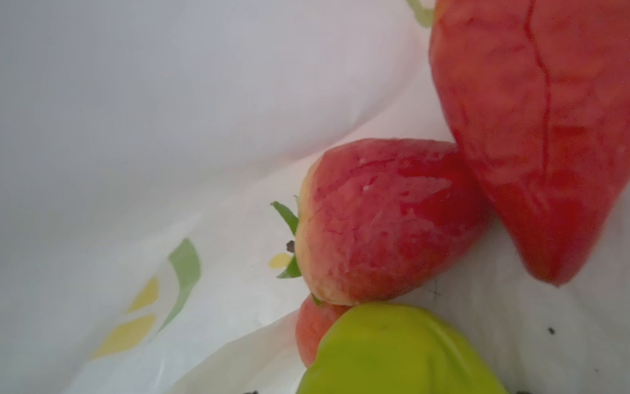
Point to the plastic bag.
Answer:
[99,174]

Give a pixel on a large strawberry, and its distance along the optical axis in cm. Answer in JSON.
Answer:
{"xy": [559, 103], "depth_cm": 5.6}

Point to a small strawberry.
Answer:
(383, 223)

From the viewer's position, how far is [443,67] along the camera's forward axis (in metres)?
0.07

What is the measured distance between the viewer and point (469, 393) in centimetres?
7.0

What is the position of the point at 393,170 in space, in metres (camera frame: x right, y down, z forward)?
(0.024, -0.007, 0.090)

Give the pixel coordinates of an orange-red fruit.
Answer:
[312, 333]

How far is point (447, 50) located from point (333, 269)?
0.07m

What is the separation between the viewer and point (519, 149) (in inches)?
2.42

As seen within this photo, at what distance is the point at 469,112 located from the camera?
0.07 meters

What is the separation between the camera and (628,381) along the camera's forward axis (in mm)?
62

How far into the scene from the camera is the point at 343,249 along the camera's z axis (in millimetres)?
95

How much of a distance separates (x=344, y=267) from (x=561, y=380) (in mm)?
71

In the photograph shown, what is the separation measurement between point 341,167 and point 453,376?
6.6 centimetres

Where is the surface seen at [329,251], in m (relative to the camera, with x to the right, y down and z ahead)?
(0.006, 0.017, 0.099)

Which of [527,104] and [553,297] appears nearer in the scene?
[527,104]

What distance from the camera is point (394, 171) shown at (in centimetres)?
9.0

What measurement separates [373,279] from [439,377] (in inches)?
1.26

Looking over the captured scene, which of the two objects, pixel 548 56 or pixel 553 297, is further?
pixel 553 297

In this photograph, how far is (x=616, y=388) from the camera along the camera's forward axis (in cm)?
6.4
